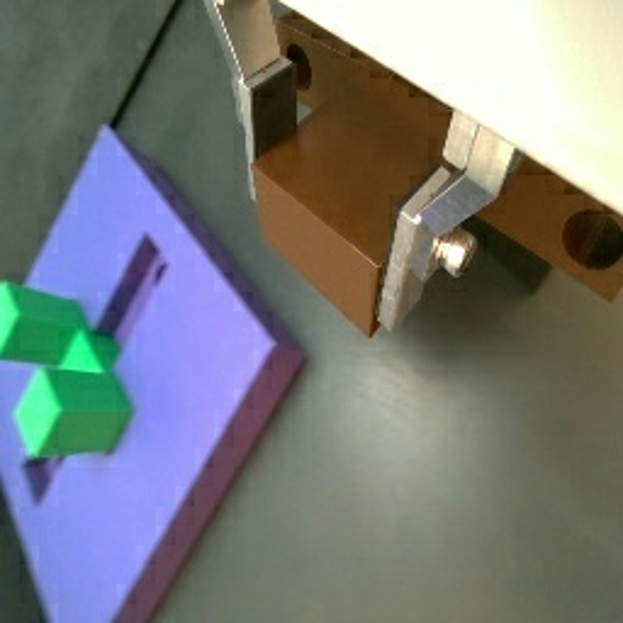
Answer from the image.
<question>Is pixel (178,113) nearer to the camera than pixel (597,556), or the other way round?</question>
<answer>Between pixel (597,556) and pixel (178,113), the lens is nearest to pixel (597,556).</answer>
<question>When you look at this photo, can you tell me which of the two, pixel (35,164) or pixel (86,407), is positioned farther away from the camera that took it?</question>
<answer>Comparing pixel (35,164) with pixel (86,407), the object at greater depth is pixel (35,164).</answer>
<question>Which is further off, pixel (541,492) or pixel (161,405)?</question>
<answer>For pixel (541,492) versus pixel (161,405), the deeper object is pixel (161,405).</answer>
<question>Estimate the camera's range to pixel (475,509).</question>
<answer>The camera sees pixel (475,509) at a depth of 22cm.</answer>
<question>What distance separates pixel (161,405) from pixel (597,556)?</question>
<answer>The distance separating pixel (161,405) and pixel (597,556) is roughly 26cm.</answer>
